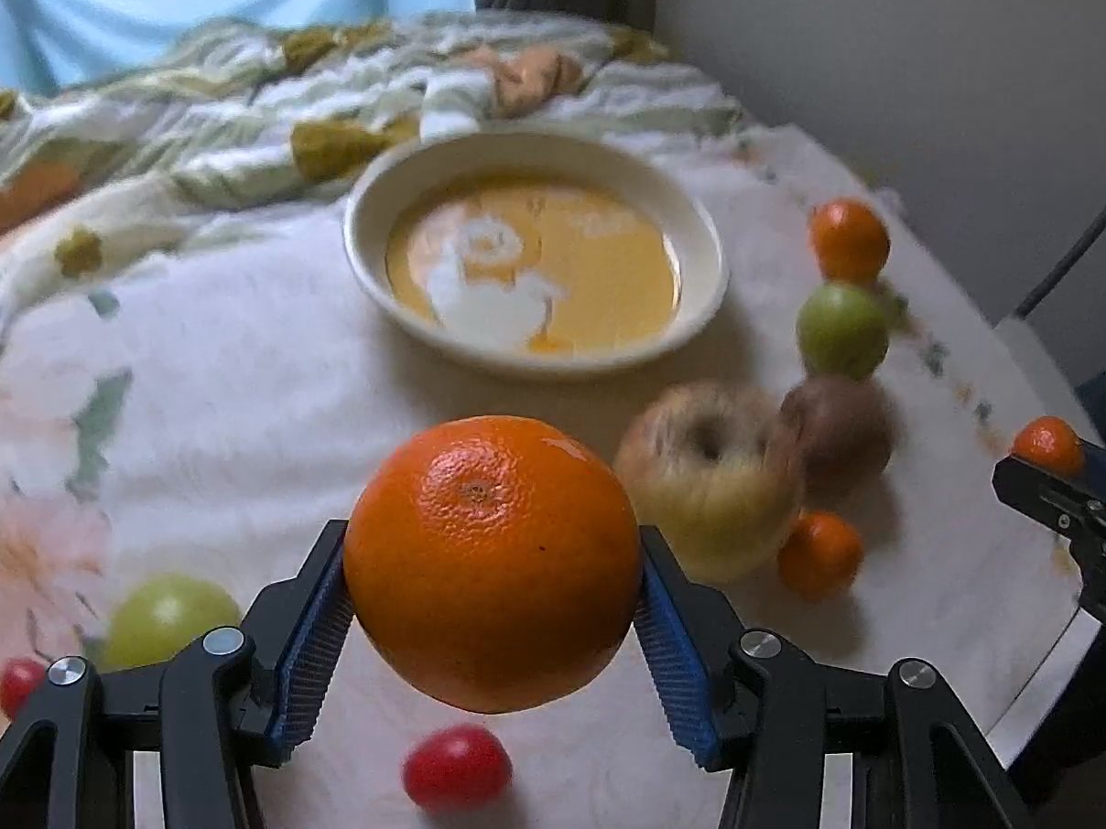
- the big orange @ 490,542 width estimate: 2.0 in
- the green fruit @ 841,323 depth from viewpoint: 9.6 in
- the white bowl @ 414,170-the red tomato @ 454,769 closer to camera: The red tomato
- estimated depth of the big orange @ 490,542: 3.3 in
